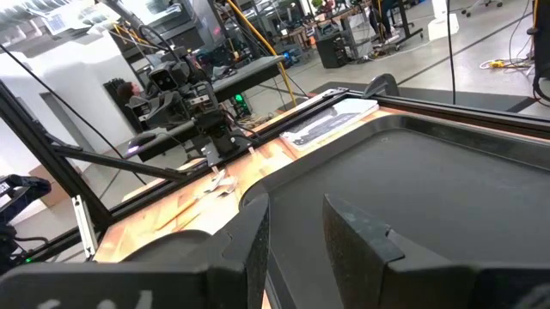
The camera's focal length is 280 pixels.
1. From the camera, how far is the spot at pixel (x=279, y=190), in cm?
50.9
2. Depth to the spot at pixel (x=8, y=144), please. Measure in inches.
139.0
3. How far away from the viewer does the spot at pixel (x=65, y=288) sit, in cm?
3.3
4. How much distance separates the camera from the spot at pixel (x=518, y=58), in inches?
93.7
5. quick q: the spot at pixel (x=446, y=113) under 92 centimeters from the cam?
Yes.
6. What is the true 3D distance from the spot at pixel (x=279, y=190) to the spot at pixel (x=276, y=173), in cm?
3.7
